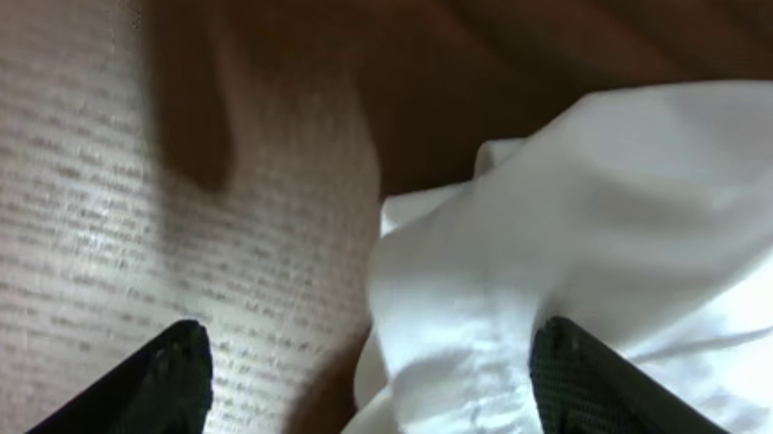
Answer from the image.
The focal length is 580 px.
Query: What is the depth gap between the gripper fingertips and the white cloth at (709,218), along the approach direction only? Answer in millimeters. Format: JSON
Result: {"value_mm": 48}
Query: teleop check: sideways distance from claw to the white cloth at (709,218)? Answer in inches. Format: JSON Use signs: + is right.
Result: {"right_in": 3.3}
